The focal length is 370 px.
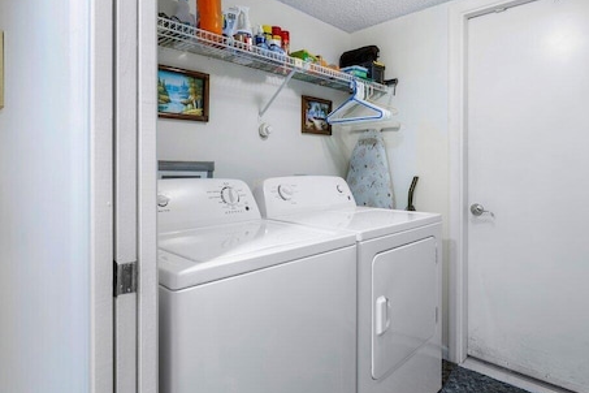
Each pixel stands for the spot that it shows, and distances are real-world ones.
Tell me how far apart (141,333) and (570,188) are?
84.7 inches

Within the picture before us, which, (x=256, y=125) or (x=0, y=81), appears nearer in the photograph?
(x=0, y=81)

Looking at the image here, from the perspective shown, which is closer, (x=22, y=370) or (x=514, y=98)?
(x=22, y=370)

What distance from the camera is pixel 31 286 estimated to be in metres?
1.09

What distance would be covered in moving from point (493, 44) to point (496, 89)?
269mm

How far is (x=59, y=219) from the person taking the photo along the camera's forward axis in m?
0.88

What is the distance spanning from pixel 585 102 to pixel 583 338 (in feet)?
4.08

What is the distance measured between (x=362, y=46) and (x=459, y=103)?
91cm

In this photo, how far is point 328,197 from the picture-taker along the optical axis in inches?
83.3

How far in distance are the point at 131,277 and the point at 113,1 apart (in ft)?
1.89

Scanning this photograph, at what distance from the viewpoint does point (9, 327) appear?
134 cm

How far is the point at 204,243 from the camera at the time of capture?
3.96ft

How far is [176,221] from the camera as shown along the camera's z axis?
1451 millimetres

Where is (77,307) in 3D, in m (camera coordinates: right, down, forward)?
(-0.46, 0.23, 0.80)

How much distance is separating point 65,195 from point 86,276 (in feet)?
0.65

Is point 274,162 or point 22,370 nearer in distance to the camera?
point 22,370

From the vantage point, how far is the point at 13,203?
1256mm

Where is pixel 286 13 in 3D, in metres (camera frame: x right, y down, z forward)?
(-0.05, -1.17, 2.28)

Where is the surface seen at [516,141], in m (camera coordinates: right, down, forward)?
(1.30, -0.33, 2.09)

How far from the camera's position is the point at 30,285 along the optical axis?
3.62ft

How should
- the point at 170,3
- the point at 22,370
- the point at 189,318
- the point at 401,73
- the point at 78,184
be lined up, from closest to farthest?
the point at 78,184 < the point at 189,318 < the point at 22,370 < the point at 170,3 < the point at 401,73

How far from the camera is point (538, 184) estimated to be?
2028 millimetres

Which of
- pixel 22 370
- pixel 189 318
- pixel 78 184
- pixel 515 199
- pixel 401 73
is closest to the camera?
pixel 78 184
